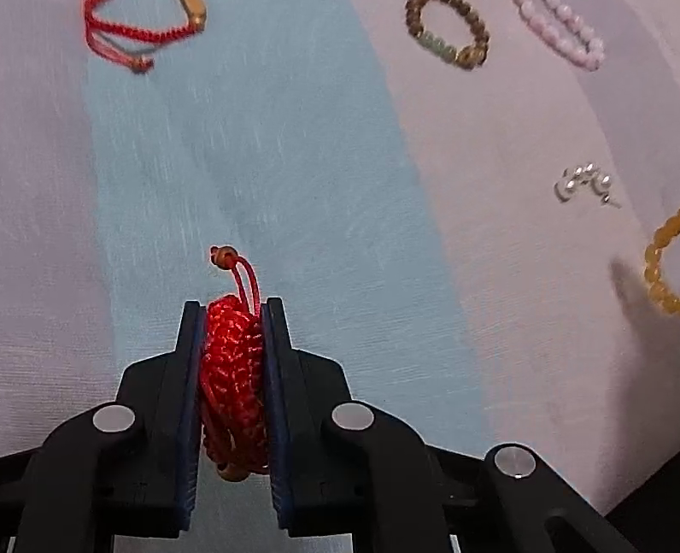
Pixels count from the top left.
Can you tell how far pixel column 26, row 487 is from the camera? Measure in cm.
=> ~6.3 centimetres
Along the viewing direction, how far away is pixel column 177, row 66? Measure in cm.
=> ~22.8 centimetres
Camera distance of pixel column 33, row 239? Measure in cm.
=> ~18.3 centimetres
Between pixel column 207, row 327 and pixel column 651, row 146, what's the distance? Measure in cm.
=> ~34.1 centimetres
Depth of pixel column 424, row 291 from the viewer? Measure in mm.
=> ~230 millimetres
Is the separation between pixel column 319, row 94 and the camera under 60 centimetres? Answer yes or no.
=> Yes
